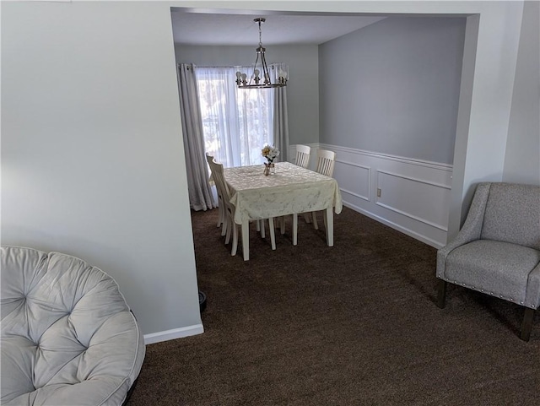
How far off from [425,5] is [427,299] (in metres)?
2.07

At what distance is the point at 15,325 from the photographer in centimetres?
159

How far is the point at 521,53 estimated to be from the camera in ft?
9.09

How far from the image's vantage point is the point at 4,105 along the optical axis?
182 cm

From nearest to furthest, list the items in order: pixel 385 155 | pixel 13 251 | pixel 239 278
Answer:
pixel 13 251 < pixel 239 278 < pixel 385 155

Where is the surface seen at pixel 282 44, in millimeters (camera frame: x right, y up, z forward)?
(174, 2255, 5305)

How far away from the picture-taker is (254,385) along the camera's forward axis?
2.03 m

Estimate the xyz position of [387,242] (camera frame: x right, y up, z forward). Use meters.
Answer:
(1.25, -0.42, 3.96)

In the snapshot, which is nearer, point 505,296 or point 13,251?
point 13,251

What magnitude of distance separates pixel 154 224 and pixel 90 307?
68 centimetres

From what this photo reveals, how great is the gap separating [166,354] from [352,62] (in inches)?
159

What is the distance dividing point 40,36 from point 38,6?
0.14 meters

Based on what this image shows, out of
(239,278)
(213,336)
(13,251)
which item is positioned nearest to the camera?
(13,251)

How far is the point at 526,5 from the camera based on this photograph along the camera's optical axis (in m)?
2.68

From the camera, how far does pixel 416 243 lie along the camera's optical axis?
3.91m

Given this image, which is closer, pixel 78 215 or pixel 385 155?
pixel 78 215

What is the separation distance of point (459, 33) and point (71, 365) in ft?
12.1

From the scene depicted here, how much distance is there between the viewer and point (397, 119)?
4.11 metres

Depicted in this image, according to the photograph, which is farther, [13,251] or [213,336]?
[213,336]

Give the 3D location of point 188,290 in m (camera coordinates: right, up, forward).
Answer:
(-0.53, -0.57, 2.42)

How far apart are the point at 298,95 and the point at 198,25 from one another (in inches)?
84.4

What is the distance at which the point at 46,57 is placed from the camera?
6.04 ft

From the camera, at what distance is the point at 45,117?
1901mm
